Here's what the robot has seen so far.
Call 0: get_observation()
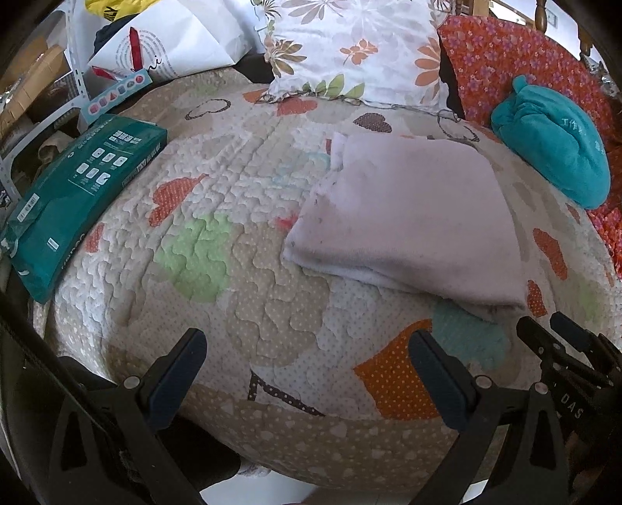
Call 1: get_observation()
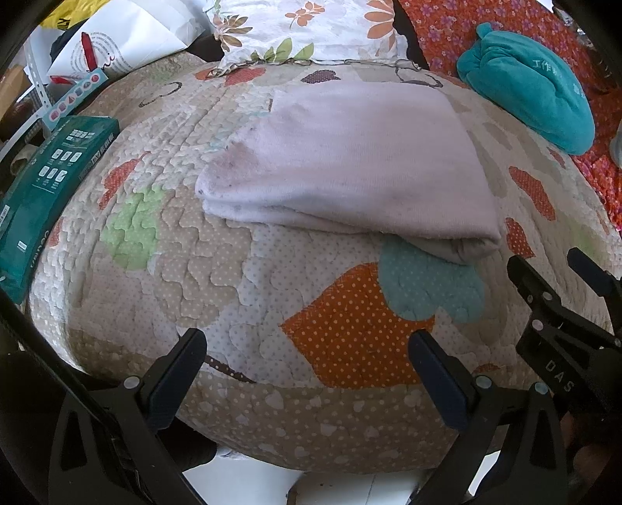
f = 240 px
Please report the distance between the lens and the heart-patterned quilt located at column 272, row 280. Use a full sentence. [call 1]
The z-distance from the camera to the heart-patterned quilt located at column 272, row 280 is 15.2 cm.

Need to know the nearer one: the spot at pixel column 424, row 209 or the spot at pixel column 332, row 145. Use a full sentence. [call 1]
In the depth comparison of the spot at pixel column 424, row 209 and the spot at pixel column 332, row 145, the closer one is the spot at pixel column 424, row 209.

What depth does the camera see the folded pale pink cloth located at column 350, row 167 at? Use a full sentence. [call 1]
Along the camera's viewing axis, the folded pale pink cloth located at column 350, row 167 is 14.4 cm out.

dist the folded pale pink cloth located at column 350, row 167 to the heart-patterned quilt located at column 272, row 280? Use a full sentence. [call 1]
From the folded pale pink cloth located at column 350, row 167 to the heart-patterned quilt located at column 272, row 280 it is 8.9 cm.

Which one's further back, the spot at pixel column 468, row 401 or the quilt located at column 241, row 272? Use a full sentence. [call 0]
As for the spot at pixel column 468, row 401 and the quilt located at column 241, row 272, the farther away is the quilt located at column 241, row 272.

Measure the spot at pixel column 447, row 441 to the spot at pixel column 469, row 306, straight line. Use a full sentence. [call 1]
In the real scene, the spot at pixel column 447, row 441 and the spot at pixel column 469, row 306 are separated by 9.9 cm, point to point.

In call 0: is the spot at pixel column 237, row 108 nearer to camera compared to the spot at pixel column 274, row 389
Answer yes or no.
No

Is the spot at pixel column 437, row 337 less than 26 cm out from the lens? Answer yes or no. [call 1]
Yes

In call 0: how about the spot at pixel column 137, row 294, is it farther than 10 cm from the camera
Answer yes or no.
Yes

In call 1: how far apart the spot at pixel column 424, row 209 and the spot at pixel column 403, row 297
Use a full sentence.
The actual distance between the spot at pixel column 424, row 209 and the spot at pixel column 403, row 297 is close to 5.6 cm.

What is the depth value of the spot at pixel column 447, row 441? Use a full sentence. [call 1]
The distance between the lens and the spot at pixel column 447, row 441 is 10.8 cm.

